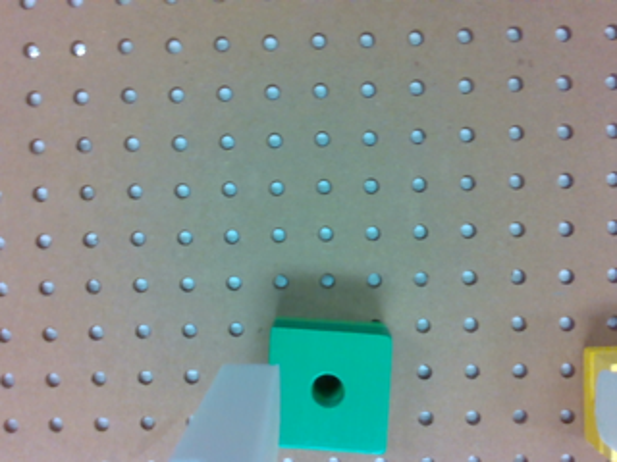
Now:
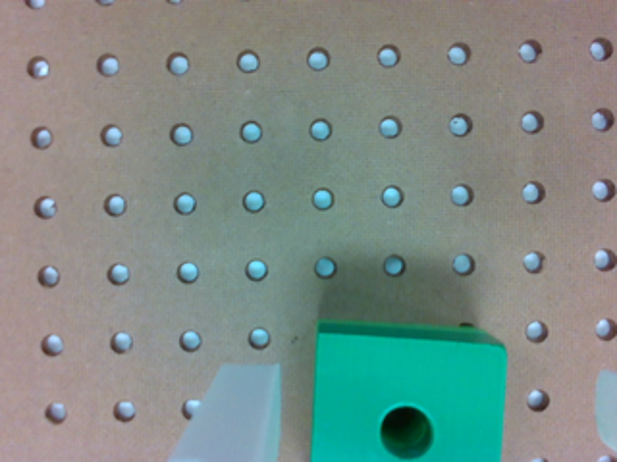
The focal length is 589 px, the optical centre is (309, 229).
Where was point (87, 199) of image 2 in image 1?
[119, 234]
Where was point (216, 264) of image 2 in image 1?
[206, 279]
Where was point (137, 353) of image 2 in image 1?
[154, 338]
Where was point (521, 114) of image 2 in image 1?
[412, 178]
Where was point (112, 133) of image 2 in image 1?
[136, 190]
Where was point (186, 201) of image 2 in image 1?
[185, 235]
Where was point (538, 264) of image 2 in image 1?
[425, 280]
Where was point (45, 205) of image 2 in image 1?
[90, 237]
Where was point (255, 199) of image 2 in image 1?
[232, 234]
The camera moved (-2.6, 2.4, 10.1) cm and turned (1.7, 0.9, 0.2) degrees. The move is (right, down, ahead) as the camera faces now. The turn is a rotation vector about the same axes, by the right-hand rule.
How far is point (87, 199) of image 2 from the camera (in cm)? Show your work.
Match in image 1: (119, 234)
Lens distortion: small
Corrected for the turn = (119, 234) rotated by (-1.7, -0.9, -0.2) degrees = (109, 252)
Shift in y = 252 - 199 = 53 px
Pixels from centre = 252 - 229 = 23 px
Depth = (focal length * move down - pixels from centre * move ahead) / shift = (589 * 2.4 - 23 * 10.1) / 53 = (1413.6 - 232.3) / 53 = 1181.3 / 53 = 22.3 cm
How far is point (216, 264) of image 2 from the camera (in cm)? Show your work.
Match in image 1: (206, 279)
Lens distortion: small
Corrected for the turn = (206, 279) rotated by (-1.7, -0.9, -0.2) degrees = (196, 297)
Shift in y = 297 - 264 = 33 px
Pixels from centre = 297 - 229 = 68 px
Depth = (focal length * move down - pixels from centre * move ahead) / shift = (589 * 2.4 - 68 * 10.1) / 33 = (1413.6 - 686.8) / 33 = 726.8 / 33 = 22.0 cm
